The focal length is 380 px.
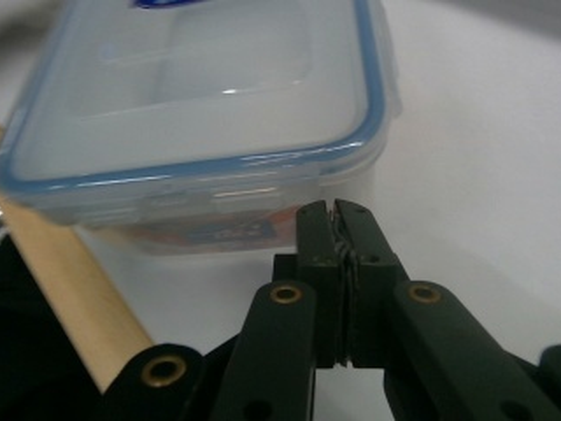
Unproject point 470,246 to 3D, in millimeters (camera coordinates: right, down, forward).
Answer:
(75, 14, 146)

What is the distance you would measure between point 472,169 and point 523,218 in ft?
0.094

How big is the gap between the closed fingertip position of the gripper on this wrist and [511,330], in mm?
78

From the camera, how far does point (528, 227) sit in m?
0.144

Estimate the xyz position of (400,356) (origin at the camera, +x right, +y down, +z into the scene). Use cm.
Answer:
(2.1, 2.6, 6.7)

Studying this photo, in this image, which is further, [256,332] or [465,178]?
[465,178]

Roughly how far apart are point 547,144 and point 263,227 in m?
0.127

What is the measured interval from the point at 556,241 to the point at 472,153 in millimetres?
49

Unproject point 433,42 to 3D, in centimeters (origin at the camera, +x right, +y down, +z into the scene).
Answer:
(8.2, -9.0, 20.0)

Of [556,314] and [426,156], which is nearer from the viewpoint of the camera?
[556,314]

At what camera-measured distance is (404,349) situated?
0.063m

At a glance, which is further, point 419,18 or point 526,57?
point 419,18

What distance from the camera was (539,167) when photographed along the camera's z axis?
15.4cm

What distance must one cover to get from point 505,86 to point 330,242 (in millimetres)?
147

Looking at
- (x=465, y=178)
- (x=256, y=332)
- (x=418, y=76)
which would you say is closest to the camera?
(x=256, y=332)

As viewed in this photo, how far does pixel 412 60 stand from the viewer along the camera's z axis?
0.647 feet

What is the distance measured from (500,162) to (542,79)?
0.052m

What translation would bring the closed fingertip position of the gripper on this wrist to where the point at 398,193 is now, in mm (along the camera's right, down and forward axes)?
(38, -14, 52)

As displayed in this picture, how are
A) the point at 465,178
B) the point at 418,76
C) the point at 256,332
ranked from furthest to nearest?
the point at 418,76 → the point at 465,178 → the point at 256,332

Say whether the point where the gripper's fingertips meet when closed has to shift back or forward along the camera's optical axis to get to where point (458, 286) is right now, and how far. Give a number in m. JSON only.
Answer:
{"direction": "forward", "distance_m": 0.028}

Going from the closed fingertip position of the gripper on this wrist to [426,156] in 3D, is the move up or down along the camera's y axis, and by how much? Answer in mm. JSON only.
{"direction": "up", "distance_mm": 30}

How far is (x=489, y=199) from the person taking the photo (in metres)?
0.153

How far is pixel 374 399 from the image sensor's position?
130 mm

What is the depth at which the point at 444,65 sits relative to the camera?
0.191 m

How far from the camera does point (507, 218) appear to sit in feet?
0.483

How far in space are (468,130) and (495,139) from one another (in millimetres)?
12

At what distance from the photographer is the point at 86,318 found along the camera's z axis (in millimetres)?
173
